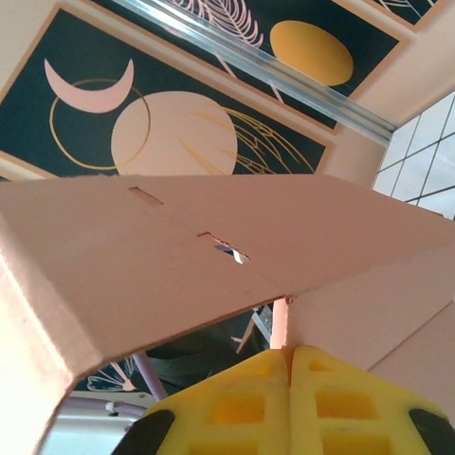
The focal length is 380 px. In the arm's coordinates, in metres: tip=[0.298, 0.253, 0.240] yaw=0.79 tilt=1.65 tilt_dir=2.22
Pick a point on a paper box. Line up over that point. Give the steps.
Paper box: pixel (89, 261)
Where the gripper would land: (288, 369)
Error right in the picture ≈ 0.006 m (measured in the arm's xy plane; from this camera angle, the point appears left of the landing spot)
Error up in the picture ≈ -0.005 m (measured in the arm's xy plane; from this camera angle, the point appears above the landing spot)
Picture right, in the arm's axes = (cos(yaw), sin(yaw)) = (cos(0.79), sin(0.79)) = (0.704, 0.710)
Picture up, in the arm's axes = (-sin(yaw), cos(yaw)) = (-0.710, 0.704)
Move = error right * picture right + error up * picture up = 0.006 * (0.704, 0.710) + (-0.005) * (-0.710, 0.704) = (0.008, 0.001) m
Goal = tip + move = (0.298, 0.253) + (0.008, 0.001) = (0.306, 0.254) m
Length of the move = sqrt(0.008^2 + 0.001^2) = 0.008 m
Lined up before moving (within 0.02 m)? 0.008 < 0.02, so yes
